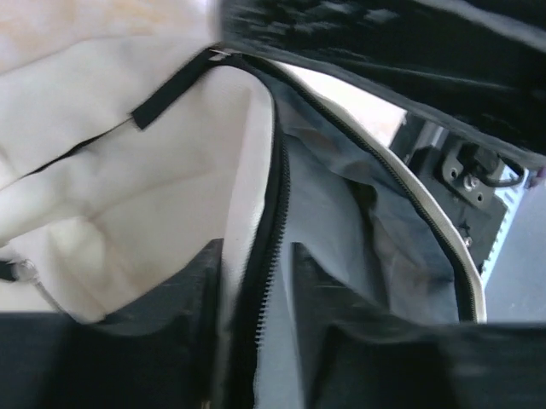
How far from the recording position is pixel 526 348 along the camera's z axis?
0.03 meters

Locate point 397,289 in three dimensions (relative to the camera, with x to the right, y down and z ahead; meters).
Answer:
(0.079, 0.054, 0.239)

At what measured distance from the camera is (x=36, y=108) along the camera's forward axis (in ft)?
0.59

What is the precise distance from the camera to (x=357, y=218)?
267 millimetres

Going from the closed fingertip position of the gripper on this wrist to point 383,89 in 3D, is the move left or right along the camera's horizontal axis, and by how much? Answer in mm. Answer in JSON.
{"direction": "right", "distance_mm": 32}

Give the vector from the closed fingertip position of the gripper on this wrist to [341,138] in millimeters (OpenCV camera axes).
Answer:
(41, -52, 36)

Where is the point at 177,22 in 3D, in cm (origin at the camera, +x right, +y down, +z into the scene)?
(-6.0, -11.4, 22.7)

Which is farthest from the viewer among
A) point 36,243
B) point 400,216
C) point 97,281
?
point 400,216

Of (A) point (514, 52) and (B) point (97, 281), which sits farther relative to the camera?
(B) point (97, 281)

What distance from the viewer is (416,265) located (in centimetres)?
22.4

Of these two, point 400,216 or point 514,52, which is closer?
point 514,52

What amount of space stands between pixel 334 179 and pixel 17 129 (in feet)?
0.62

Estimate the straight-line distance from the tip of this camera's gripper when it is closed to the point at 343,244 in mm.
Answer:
125

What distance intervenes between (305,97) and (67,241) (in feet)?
0.43

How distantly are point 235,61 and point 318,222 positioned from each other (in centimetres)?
12.5

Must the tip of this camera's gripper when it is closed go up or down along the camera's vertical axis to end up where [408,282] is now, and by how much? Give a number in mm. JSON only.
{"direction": "down", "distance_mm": 29}

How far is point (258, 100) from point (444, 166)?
23.9 cm

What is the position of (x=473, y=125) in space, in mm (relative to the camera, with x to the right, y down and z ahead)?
(43, -17, 80)

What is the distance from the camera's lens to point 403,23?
0.07 m

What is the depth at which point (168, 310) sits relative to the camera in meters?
0.08

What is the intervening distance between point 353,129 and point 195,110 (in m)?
0.08

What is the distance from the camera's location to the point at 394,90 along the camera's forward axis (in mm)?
83

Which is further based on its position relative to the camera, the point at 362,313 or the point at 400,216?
the point at 400,216

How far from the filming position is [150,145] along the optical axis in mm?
203

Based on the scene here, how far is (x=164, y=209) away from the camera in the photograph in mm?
209

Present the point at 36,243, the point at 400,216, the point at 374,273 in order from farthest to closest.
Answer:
the point at 374,273, the point at 400,216, the point at 36,243

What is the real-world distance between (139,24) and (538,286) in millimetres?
446
